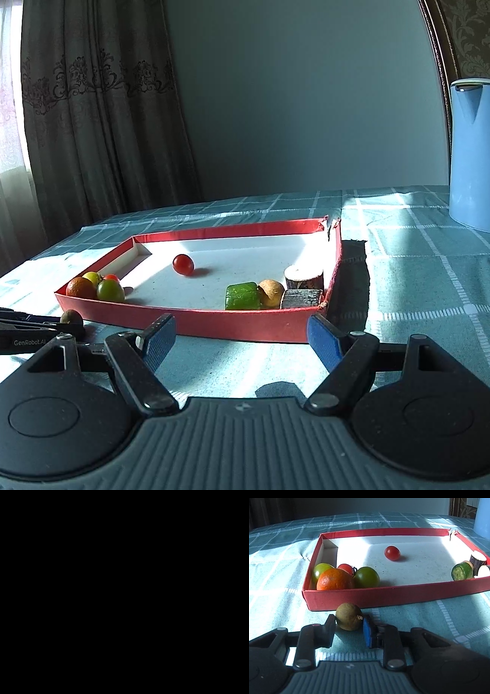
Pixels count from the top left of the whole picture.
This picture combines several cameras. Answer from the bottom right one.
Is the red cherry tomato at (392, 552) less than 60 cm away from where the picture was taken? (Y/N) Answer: Y
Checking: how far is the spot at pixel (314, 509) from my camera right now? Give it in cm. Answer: 106.1
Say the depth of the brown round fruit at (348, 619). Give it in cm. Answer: 14.2
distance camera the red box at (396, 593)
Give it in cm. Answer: 17.9
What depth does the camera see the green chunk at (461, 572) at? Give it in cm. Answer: 21.4
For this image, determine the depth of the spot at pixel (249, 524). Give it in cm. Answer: 65.6
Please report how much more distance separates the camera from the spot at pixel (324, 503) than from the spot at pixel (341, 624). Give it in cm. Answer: 88.6
